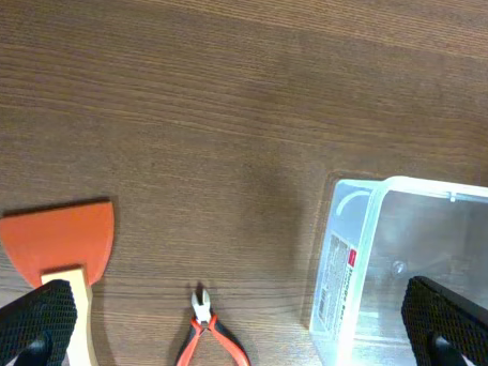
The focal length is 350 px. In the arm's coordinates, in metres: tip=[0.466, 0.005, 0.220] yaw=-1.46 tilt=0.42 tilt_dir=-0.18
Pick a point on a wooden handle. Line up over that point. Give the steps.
Wooden handle: pixel (80, 349)
Where the gripper would land: (209, 195)
Error right in the image ≈ -0.114 m
Error up in the image ≈ -0.134 m
Image right, in the arm's axes = (cos(yaw), sin(yaw)) = (cos(-1.46), sin(-1.46)) = (0.111, -0.994)
Image up, in the arm's axes = (-sin(yaw), cos(yaw)) = (0.994, 0.111)
Move = error right * image right + error up * image up = -0.114 * (0.111, -0.994) + (-0.134) * (0.994, 0.111) = (-0.146, 0.098) m
New position = tip + move = (0.466, 0.005) + (-0.146, 0.098) = (0.320, 0.103) m
Length of the move = sqrt((-0.146)^2 + 0.098^2) = 0.176 m
Already lined up (within 0.02 m)? 0.176 >= 0.02, so no
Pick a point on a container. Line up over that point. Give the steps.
Container: pixel (487, 239)
Where the gripper would land: (209, 195)
Error right in the image ≈ 0.294 m
Error up in the image ≈ -0.047 m
Image right, in the arm's axes = (cos(yaw), sin(yaw)) = (cos(-1.46), sin(-1.46)) = (0.111, -0.994)
Image up, in the arm's axes = (-sin(yaw), cos(yaw)) = (0.994, 0.111)
Move = error right * image right + error up * image up = 0.294 * (0.111, -0.994) + (-0.047) * (0.994, 0.111) = (-0.014, -0.297) m
New position = tip + move = (0.466, 0.005) + (-0.014, -0.297) = (0.452, -0.292) m
Length of the move = sqrt((-0.014)^2 + (-0.297)^2) = 0.297 m
Already lined up (within 0.02 m)? 0.297 >= 0.02, so no
